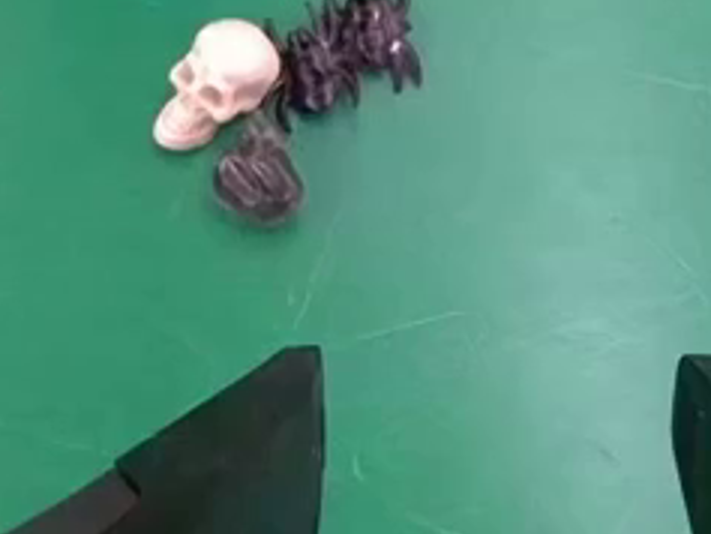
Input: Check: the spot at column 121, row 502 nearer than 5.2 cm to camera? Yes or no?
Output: no
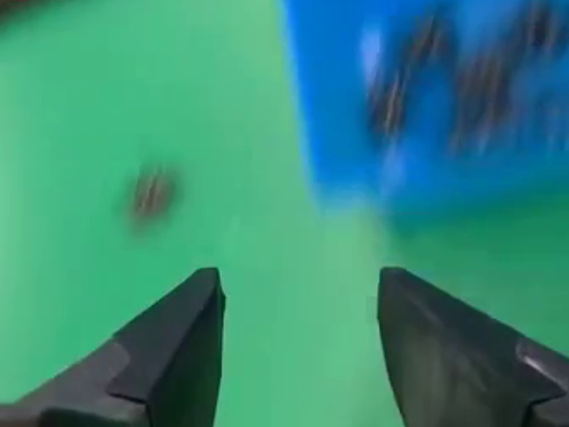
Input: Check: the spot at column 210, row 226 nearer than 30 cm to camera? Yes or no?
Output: yes
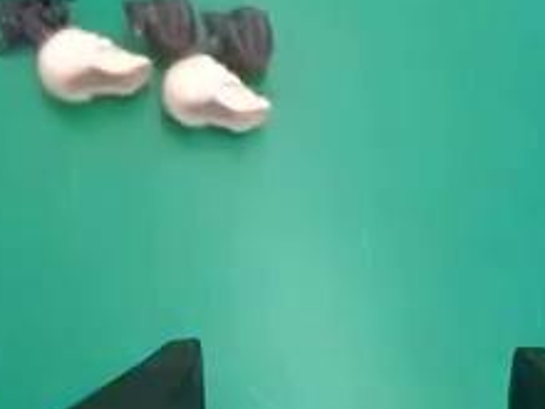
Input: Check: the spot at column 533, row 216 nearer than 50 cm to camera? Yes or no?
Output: yes
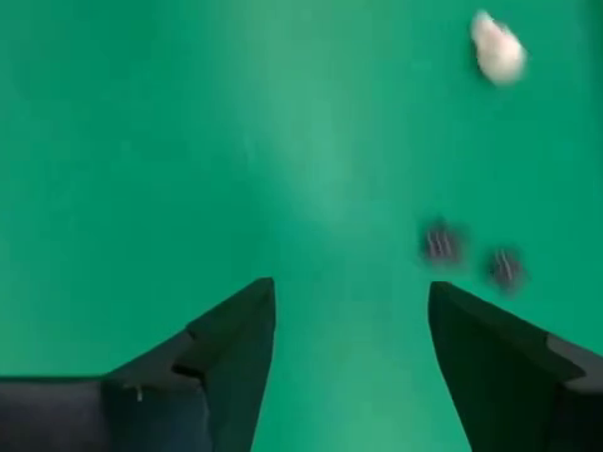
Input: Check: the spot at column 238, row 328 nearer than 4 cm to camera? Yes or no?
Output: no
